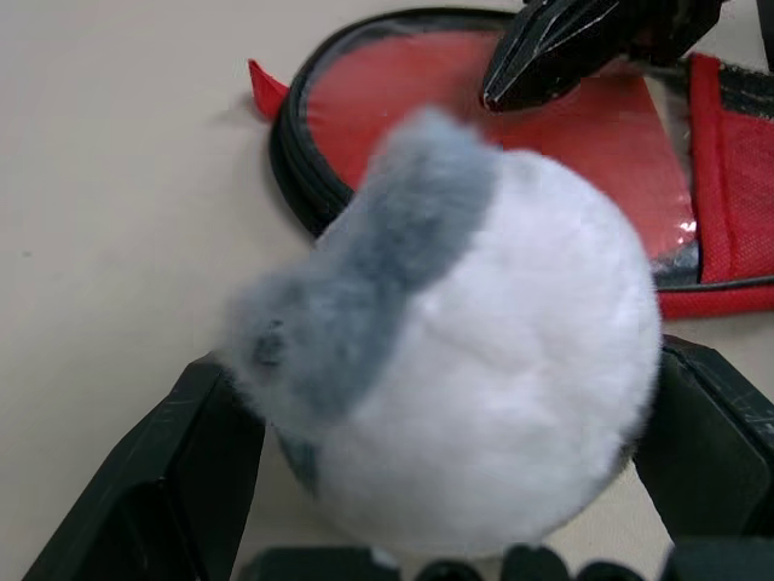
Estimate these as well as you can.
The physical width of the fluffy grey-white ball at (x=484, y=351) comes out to 65 mm.
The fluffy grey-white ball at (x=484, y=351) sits 61 mm from the camera.
